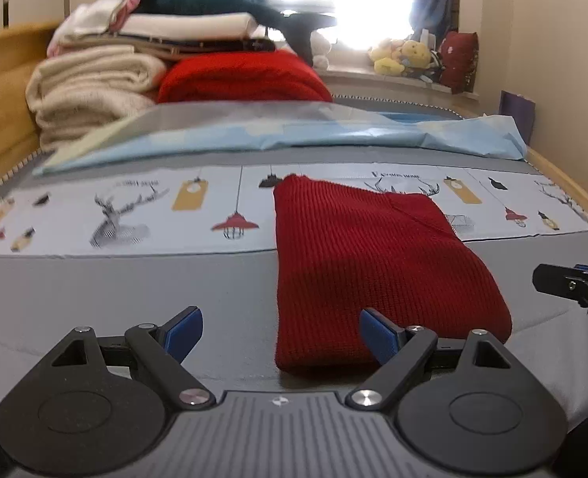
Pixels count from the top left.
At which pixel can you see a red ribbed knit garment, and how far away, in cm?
(370, 261), 28.5 cm
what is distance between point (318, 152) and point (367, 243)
~50.4 cm.
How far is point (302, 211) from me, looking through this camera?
~36.5 cm.
